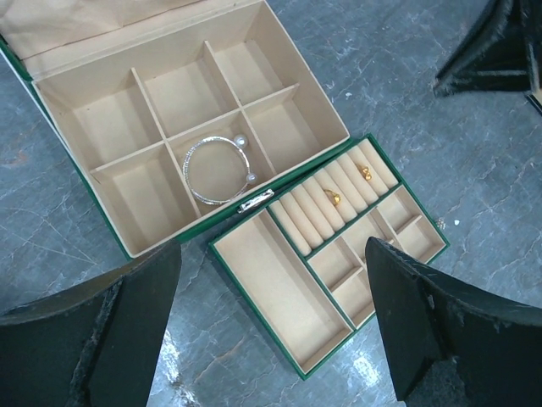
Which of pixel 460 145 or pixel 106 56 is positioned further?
pixel 460 145

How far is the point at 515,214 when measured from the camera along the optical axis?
0.426 m

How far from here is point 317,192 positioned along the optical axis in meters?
0.346

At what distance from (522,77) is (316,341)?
11.60 inches

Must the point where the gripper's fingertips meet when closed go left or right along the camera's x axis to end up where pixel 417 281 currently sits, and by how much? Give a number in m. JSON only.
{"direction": "right", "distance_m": 0.043}

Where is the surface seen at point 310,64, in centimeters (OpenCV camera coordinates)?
(4.1, -16.8, 39.8)

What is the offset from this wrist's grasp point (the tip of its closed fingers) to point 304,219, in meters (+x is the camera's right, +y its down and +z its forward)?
(0.030, -0.004, 0.188)

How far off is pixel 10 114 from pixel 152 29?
157mm

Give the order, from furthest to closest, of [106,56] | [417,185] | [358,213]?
1. [417,185]
2. [358,213]
3. [106,56]

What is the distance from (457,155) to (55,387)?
0.462 m

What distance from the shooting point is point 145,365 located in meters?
0.108

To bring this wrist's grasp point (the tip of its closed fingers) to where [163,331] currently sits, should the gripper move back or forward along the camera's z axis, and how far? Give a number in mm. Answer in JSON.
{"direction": "back", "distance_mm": 24}

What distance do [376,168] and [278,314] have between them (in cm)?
18.8

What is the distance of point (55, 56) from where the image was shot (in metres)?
0.272

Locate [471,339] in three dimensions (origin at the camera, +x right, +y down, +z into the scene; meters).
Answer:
(0.041, 0.028, 0.069)

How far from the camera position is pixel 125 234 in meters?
0.284

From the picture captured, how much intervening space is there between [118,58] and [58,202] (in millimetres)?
141

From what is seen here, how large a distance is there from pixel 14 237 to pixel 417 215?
0.399m

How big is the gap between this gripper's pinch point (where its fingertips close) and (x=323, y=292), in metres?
0.192

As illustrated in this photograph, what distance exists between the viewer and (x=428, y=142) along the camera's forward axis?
0.416m

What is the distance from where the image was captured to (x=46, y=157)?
31.0cm

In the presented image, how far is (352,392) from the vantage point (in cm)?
33.3

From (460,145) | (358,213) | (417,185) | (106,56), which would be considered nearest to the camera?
(106,56)

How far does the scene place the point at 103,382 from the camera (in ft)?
0.271

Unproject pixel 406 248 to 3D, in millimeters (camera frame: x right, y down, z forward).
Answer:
(148, 50, 375)

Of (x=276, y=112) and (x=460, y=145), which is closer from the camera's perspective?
(x=276, y=112)

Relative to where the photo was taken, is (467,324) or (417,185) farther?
(417,185)
